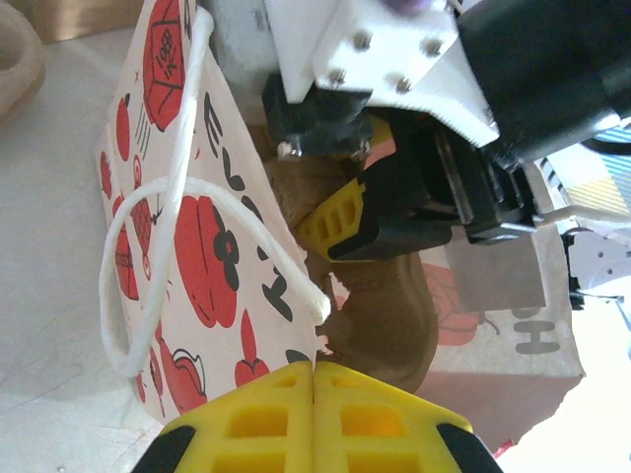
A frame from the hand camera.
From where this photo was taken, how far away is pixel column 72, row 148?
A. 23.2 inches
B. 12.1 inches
B. 12.1 inches
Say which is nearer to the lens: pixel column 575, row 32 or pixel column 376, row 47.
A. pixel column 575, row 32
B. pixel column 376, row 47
B. pixel column 376, row 47
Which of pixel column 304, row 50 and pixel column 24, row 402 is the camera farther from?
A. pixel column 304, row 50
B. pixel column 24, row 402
B. pixel column 24, row 402
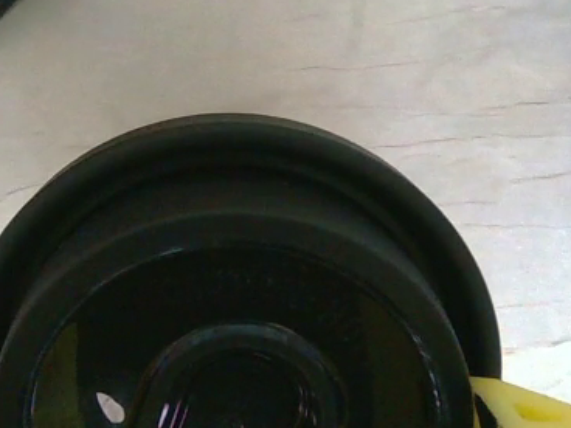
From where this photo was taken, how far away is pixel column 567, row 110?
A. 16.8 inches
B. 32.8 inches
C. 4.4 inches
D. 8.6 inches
D. 8.6 inches
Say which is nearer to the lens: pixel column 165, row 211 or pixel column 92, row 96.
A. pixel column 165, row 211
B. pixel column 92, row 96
A. pixel column 165, row 211
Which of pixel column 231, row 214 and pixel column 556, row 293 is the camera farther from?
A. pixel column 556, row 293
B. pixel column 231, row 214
A. pixel column 556, row 293
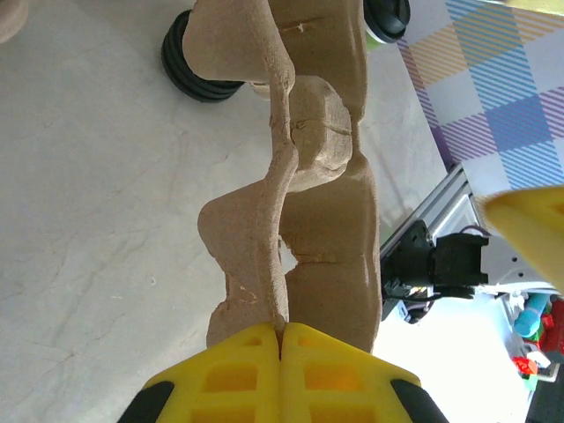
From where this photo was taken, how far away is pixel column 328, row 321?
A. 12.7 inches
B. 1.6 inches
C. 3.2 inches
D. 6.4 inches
D. 6.4 inches
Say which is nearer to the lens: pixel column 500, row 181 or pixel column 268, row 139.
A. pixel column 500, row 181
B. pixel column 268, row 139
B. pixel column 268, row 139
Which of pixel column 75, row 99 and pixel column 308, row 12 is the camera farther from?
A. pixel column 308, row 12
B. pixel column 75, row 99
B. pixel column 75, row 99
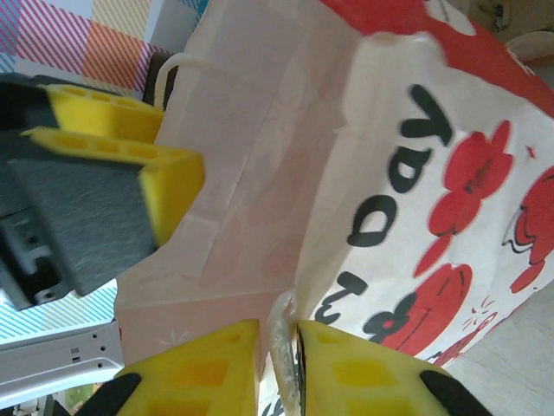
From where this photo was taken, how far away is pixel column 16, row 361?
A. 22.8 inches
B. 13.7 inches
B. 13.7 inches
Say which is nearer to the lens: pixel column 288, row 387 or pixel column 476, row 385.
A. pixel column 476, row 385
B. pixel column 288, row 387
B. pixel column 288, row 387
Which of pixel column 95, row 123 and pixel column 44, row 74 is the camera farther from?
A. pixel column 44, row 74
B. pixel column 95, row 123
A. pixel column 44, row 74
